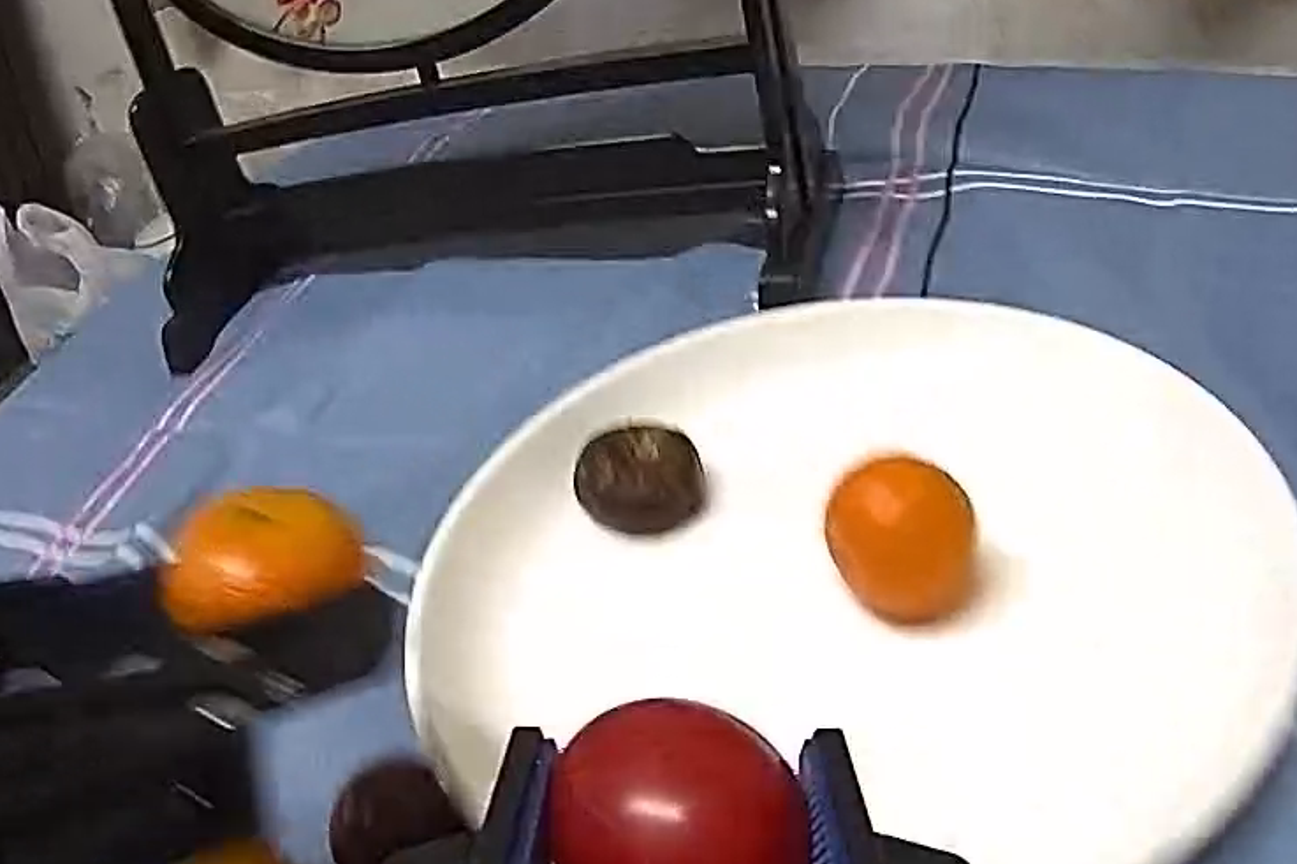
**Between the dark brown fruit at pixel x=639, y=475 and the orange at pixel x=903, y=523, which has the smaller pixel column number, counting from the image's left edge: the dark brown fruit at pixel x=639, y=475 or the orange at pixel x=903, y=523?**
the dark brown fruit

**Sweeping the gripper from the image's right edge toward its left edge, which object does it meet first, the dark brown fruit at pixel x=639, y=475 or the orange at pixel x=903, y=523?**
the orange

